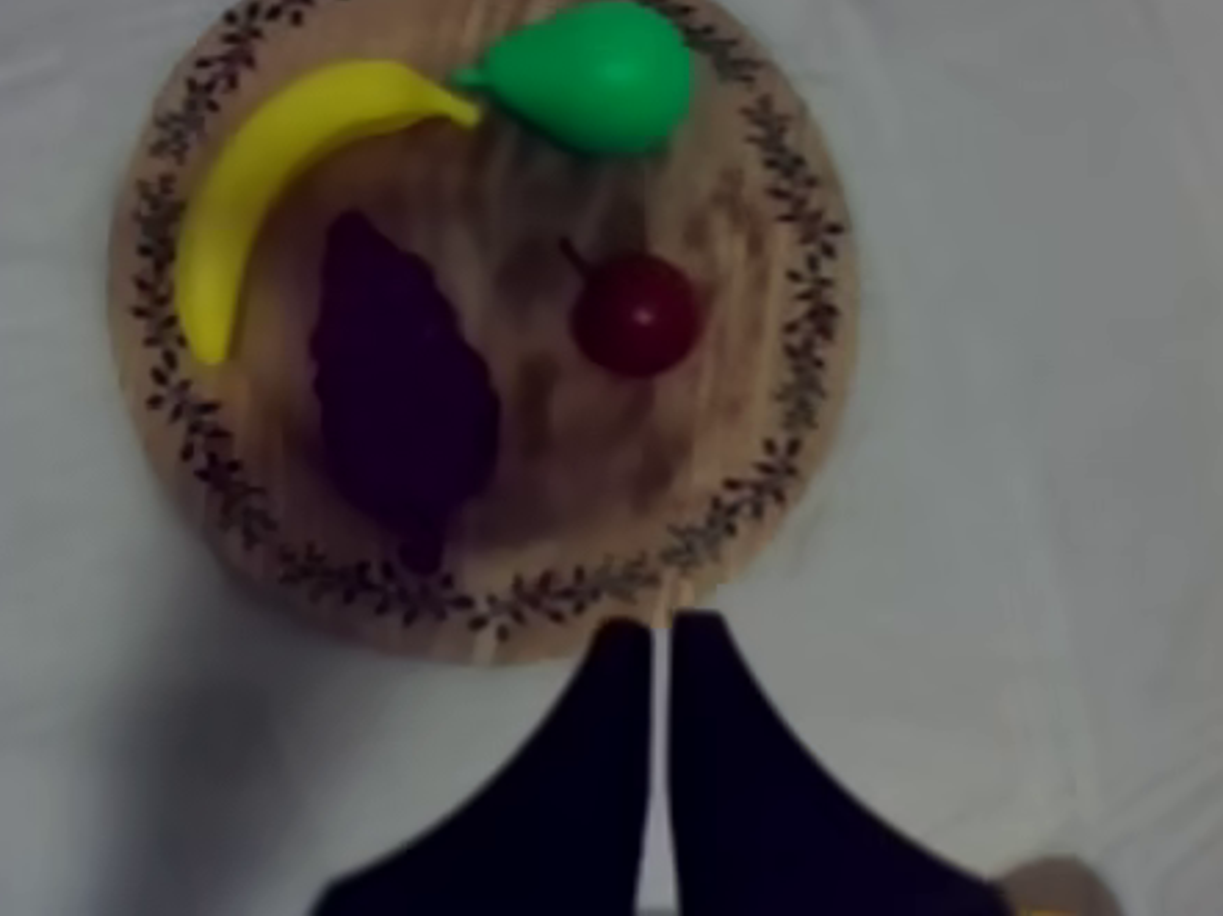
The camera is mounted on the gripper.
Which direction, right or left, would a robot push the small red fruit seen at (637, 314) to get it to the banana? -> left
To end up at the banana, should the wooden board seen at (789, 208) be nudged left or right? -> left
Which direction, right or left, would a robot push the banana to get it to the pear? -> right
To reach the small red fruit seen at (637, 314) in this image, which way should the pear go vertically? -> down
Hey, quick question: would the small red fruit seen at (637, 314) be narrow enough for the gripper if the fingers open to 0.074 m? -> yes
